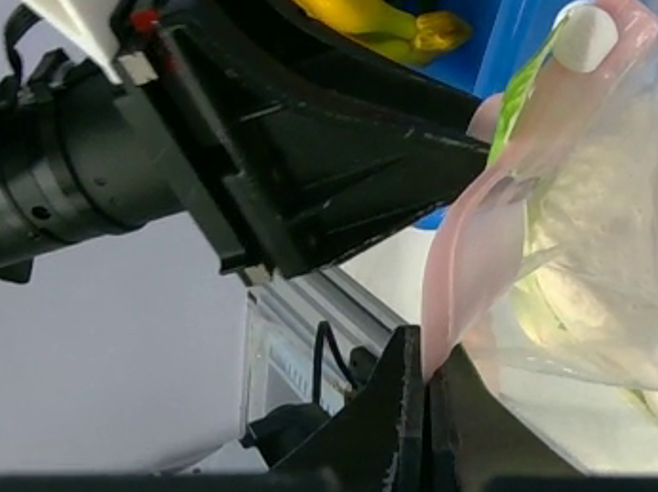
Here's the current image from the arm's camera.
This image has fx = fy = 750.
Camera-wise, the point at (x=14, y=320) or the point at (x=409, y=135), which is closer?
The point at (x=409, y=135)
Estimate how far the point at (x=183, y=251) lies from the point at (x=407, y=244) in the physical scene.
Around 0.295 metres
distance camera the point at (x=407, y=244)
Around 0.595 metres
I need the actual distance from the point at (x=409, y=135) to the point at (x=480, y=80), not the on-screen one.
Around 0.104 metres
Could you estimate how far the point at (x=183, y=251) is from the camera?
Around 0.799 metres
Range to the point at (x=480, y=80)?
Around 0.327 metres
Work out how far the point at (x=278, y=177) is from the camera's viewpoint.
Around 0.245 metres
